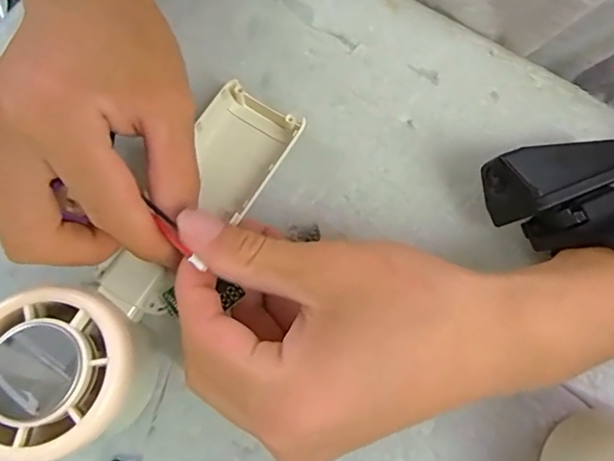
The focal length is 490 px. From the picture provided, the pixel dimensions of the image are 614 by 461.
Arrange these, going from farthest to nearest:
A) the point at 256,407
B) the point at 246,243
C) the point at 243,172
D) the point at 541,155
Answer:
the point at 243,172
the point at 541,155
the point at 246,243
the point at 256,407

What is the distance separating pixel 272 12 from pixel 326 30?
31mm

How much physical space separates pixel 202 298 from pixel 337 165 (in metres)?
0.101

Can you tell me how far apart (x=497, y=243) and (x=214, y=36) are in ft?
0.577

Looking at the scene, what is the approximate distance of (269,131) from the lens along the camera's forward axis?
9.29 inches

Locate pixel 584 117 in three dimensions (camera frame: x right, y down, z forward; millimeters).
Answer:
(142, -58, 242)

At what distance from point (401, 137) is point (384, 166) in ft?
0.057

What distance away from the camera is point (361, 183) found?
0.238m

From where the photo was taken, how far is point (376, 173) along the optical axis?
23.8cm

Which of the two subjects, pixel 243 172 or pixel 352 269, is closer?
pixel 352 269

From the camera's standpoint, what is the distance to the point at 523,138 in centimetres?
23.5

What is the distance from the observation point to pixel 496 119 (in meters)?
0.238

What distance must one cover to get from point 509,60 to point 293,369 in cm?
19.7

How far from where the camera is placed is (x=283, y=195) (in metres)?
0.237

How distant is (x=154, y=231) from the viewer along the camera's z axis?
0.593 feet

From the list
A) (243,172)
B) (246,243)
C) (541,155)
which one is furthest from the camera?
(243,172)

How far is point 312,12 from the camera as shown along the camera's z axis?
250 mm

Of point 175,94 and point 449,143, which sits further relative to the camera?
point 449,143

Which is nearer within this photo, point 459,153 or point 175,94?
point 175,94

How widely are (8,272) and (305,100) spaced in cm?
15.9

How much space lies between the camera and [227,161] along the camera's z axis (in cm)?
23.4

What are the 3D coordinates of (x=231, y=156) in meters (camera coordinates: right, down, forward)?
(-0.036, -0.036, 0.234)

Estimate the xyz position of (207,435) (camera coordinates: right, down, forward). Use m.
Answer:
(-0.041, 0.085, 0.218)
